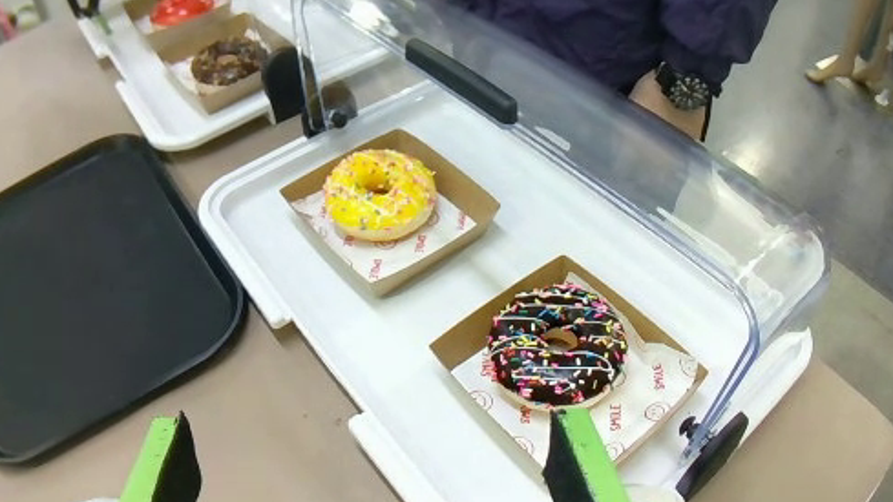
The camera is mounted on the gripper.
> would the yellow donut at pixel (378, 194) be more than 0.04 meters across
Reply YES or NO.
YES.
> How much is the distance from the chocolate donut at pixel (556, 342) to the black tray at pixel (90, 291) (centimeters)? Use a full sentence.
A string stretched from the chocolate donut at pixel (556, 342) to the black tray at pixel (90, 291) would measure 38.6 centimeters.
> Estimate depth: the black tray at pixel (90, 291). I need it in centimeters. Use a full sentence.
In camera coordinates, the black tray at pixel (90, 291) has a depth of 52.2 centimeters.
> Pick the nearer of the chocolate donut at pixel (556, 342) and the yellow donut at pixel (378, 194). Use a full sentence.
Of the yellow donut at pixel (378, 194) and the chocolate donut at pixel (556, 342), the one nearer the lens is the chocolate donut.
